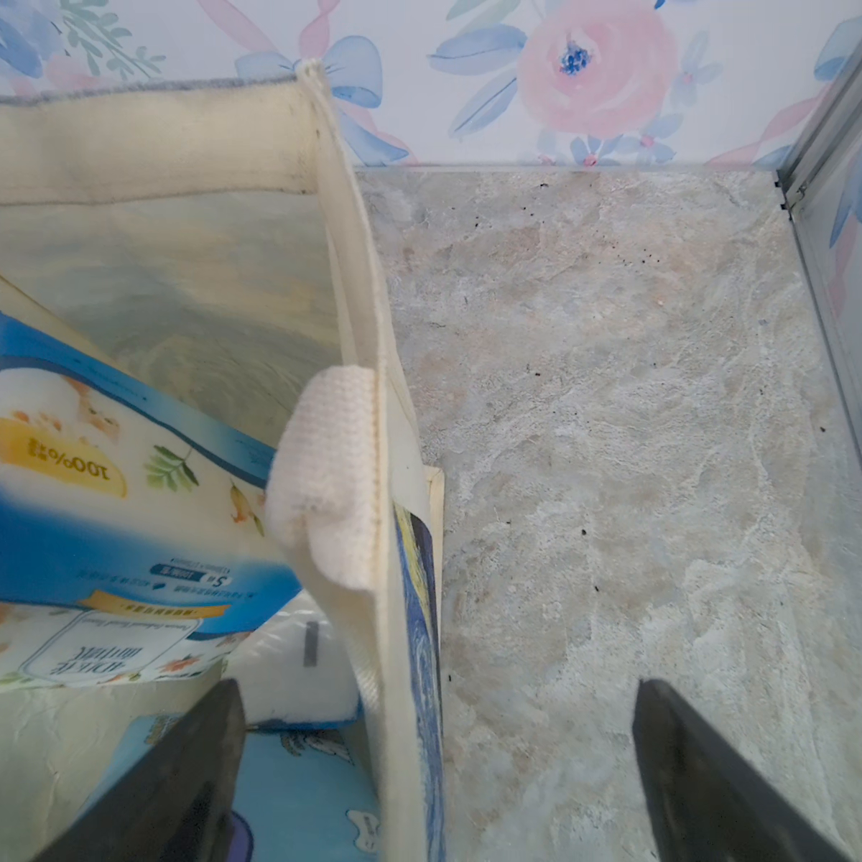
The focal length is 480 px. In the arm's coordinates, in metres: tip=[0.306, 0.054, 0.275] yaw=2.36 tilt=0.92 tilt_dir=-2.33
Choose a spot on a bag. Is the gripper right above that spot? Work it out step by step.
Bag: pixel (156, 223)
Where the gripper would land: (466, 690)
Offset right in the picture ≈ -0.099 m
Offset up in the picture ≈ 0.133 m
Picture right, in the arm's axes = (cos(yaw), sin(yaw)) = (cos(2.36), sin(2.36)) = (-0.710, 0.704)
Picture up, in the arm's axes = (-sin(yaw), cos(yaw)) = (-0.704, -0.710)
Move = offset right × picture right + offset up × picture up = -0.099 × (-0.710, 0.704) + 0.133 × (-0.704, -0.710) = (-0.023, -0.164) m
New position = tip + move = (0.306, 0.054) + (-0.023, -0.164) = (0.283, -0.110) m
Distance to move = √((-0.023)² + (-0.164)²) = 0.166 m
Lined up (within 0.02 m)? 0.166 ≥ 0.02, so no
